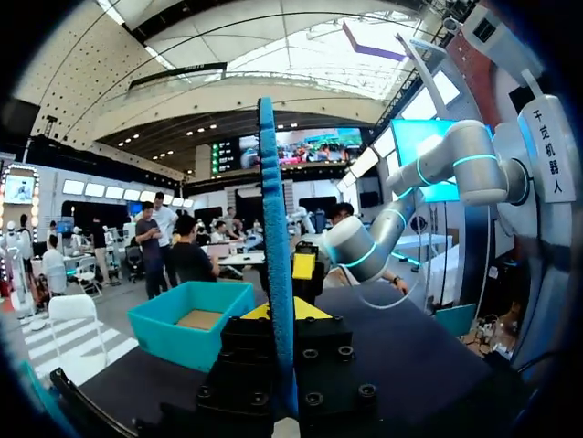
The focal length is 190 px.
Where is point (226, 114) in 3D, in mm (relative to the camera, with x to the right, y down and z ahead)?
(-1960, -3164, 5007)

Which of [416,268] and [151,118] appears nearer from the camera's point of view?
[416,268]

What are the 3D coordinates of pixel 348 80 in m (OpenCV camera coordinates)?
(1.555, -3.760, 4.111)

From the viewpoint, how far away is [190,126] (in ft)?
16.93

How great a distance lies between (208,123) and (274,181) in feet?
21.64

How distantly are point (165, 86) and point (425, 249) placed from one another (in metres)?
7.53

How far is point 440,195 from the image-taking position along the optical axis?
3.571 feet

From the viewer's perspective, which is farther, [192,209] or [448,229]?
[192,209]

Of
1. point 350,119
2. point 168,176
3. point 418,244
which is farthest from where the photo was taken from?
point 168,176

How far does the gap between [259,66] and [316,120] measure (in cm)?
264.7

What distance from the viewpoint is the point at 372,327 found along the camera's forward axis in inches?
20.44

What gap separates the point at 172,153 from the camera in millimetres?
6271

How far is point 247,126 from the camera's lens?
588.2cm

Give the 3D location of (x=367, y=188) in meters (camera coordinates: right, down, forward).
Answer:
(2.399, -0.957, 5.711)

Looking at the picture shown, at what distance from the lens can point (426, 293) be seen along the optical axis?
4.286 ft

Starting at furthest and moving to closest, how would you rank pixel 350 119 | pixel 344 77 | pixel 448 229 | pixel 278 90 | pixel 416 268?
pixel 350 119 > pixel 278 90 > pixel 344 77 > pixel 416 268 > pixel 448 229

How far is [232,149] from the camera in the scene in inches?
252.18

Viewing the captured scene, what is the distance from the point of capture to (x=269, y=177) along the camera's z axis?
7.2 centimetres

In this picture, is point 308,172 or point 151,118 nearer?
point 151,118

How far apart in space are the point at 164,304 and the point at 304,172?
6.54 meters

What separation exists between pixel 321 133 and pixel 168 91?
17.020ft

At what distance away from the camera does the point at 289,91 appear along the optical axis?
4.58 m

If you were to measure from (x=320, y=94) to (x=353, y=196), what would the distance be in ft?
10.89
